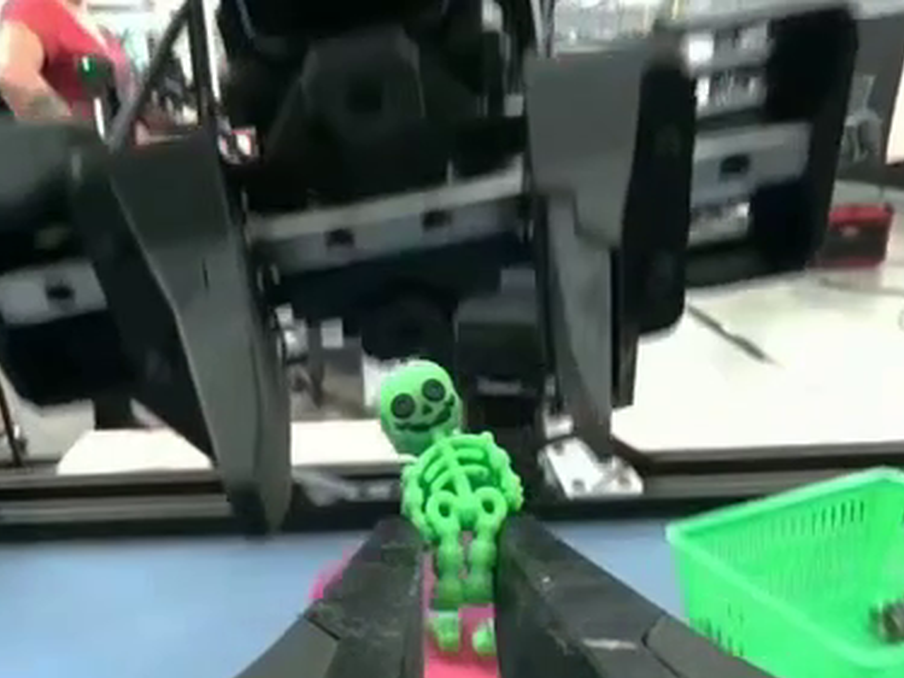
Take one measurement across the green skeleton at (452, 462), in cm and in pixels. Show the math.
Physical size ≈ 3.4 cm
Endpoints: (428, 363), (488, 604)
Size in pixels = √((488 − 428)² + (604 − 363)²) = 248 px
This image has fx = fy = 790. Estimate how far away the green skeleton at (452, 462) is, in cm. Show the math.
Depth = focal length × physical size ÷ size in pixels = 790 × 3.4 ÷ 248 = 10.8 cm
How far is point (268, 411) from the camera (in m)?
0.116
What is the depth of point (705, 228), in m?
0.179
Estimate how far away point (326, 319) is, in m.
0.185
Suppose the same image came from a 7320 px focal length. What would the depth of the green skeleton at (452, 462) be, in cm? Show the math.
Depth = focal length × physical size ÷ size in pixels = 7320 × 3.4 ÷ 248 = 100.4 cm
